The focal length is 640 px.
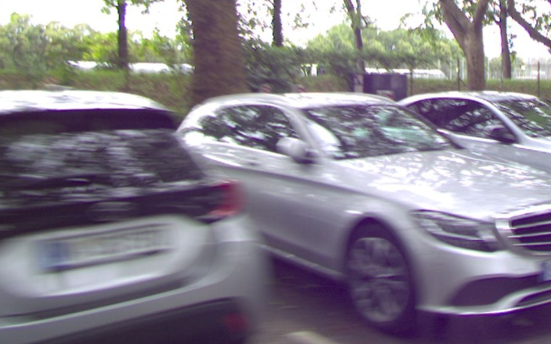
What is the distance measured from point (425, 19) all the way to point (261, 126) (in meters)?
42.7

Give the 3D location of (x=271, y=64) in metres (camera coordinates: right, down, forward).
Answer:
(-0.09, -2.79, 17.28)

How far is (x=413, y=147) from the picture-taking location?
15.6 feet

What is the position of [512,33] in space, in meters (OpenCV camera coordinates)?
(17.33, -9.59, 44.63)

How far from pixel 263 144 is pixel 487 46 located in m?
17.9

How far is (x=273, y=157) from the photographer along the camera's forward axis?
5.18m

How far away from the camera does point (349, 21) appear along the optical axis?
3854 cm

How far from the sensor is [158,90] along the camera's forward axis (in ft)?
12.1

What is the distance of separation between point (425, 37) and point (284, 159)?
1599 inches

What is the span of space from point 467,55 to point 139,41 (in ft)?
38.2

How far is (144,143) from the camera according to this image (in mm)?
3475

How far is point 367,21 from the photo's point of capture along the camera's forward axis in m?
32.6

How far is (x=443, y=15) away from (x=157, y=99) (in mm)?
20947

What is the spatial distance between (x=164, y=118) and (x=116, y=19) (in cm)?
2578

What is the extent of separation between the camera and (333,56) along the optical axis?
19.4 metres

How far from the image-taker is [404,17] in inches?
1792

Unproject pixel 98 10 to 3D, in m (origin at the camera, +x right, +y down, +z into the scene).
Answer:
(-7.24, -6.41, 26.91)

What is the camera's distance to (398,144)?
16.7 ft
